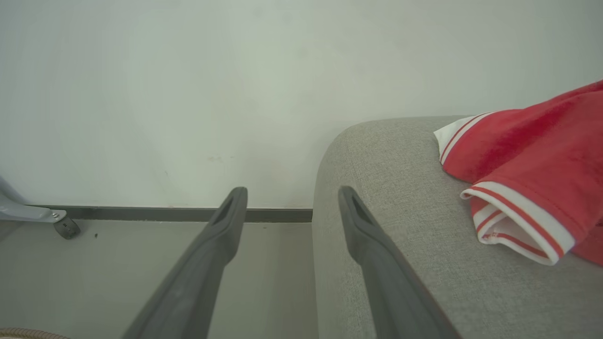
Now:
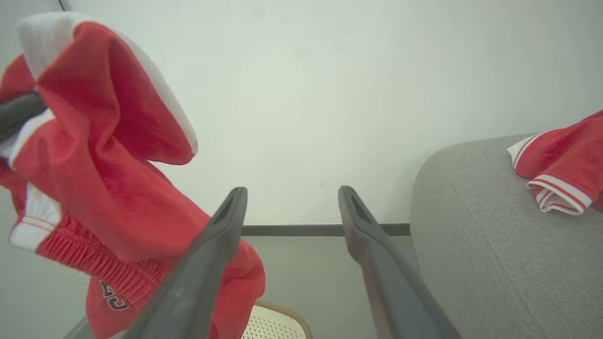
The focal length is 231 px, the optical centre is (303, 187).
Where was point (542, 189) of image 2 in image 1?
[487, 205]
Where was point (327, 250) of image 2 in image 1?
hidden
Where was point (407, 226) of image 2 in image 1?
[310, 212]
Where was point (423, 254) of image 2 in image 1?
[318, 262]
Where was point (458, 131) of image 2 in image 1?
[377, 104]
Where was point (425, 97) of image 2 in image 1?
[342, 49]
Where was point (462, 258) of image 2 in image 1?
[355, 306]
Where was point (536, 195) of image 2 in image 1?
[474, 213]
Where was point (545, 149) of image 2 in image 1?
[495, 139]
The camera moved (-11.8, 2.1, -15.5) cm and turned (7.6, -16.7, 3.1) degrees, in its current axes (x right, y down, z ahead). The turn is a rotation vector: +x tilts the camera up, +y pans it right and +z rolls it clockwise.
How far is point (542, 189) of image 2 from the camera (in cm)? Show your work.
Match in image 1: (487, 205)
Lens distortion: too large to triangulate
Estimated depth ≈ 27.5 cm
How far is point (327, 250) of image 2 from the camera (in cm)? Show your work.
Match in image 1: hidden, so can't triangulate
Estimated depth ≈ 77.5 cm
